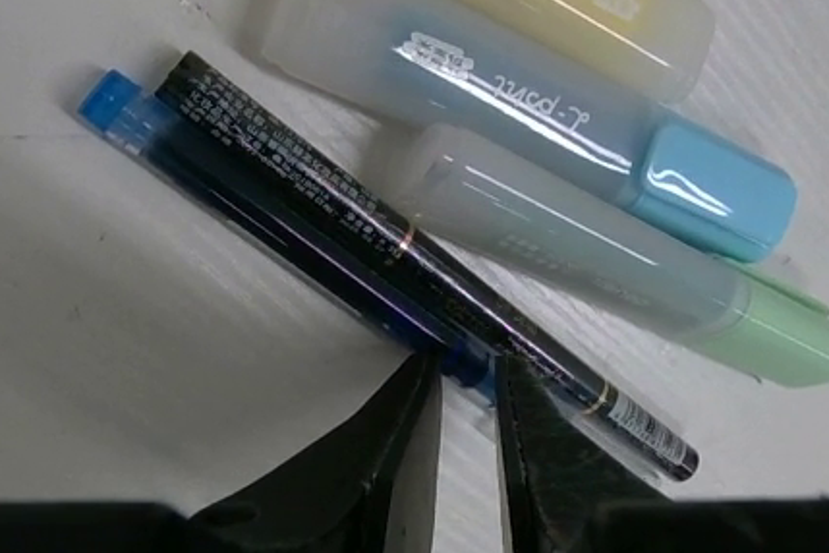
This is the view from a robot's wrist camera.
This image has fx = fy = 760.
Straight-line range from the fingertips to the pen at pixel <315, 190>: 4.5 centimetres.
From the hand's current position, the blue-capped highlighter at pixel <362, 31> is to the left.
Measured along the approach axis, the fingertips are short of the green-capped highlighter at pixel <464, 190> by 1.5 centimetres.
